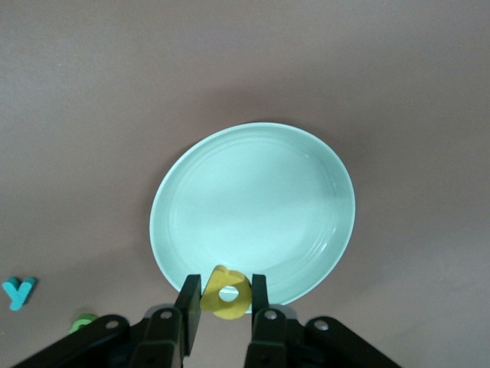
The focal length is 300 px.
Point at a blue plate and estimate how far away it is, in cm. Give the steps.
Location: (257, 199)
Edge pixels: (155, 196), (353, 224)
Size in the image = sqrt((353 - 155)^2 + (224 - 196)^2) = 200 px
Actual size ≈ 19.5 cm
Depth = focal length * actual size / size in the image = 300 * 19.5 / 200 = 29.2 cm
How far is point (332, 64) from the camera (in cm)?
27.1
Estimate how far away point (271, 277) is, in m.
0.33
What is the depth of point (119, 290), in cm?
30.5
